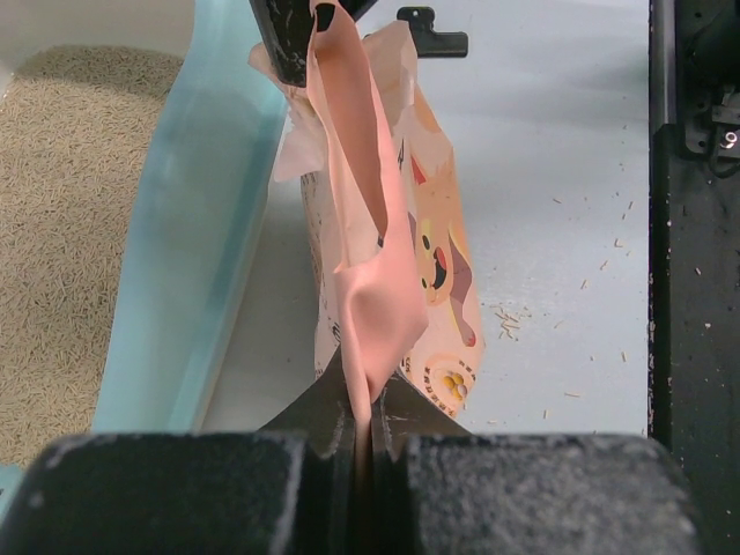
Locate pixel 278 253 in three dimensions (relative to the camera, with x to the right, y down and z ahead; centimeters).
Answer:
(-8.3, -2.4, 39.1)

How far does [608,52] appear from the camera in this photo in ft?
1.425

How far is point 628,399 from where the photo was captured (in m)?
0.358

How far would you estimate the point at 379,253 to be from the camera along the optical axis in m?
0.097

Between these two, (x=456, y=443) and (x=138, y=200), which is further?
(x=138, y=200)

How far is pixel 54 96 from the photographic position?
1.402ft

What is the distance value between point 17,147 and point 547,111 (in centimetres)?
49.4

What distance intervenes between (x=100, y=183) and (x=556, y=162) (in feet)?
1.357

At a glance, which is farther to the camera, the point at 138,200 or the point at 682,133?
the point at 682,133

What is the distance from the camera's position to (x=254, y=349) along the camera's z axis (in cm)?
37.2

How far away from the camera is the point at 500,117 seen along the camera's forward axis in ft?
1.376

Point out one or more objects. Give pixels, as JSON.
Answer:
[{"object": "bag", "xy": [442, 303]}]

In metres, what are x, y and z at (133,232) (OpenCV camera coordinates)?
(-0.127, -0.025, 0.236)

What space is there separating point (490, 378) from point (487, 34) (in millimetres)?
332

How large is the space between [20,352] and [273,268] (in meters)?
0.217

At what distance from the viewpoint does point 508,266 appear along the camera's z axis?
385mm

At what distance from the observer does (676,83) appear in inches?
16.39

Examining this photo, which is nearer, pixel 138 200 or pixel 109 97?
pixel 138 200
